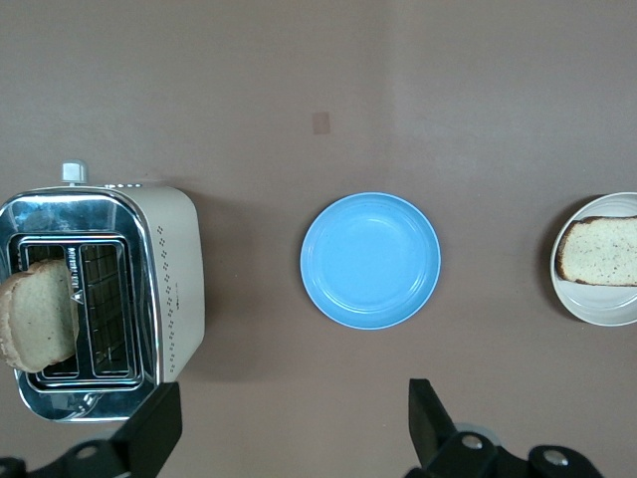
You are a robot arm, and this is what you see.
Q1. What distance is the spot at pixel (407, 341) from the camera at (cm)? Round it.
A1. 59 cm.

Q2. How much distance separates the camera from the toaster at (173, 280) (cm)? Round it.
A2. 43 cm.

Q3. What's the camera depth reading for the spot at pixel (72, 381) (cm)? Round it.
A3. 40 cm.

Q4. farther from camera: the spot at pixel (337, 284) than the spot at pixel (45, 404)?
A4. Yes.

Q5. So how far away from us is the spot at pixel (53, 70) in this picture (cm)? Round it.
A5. 52 cm.

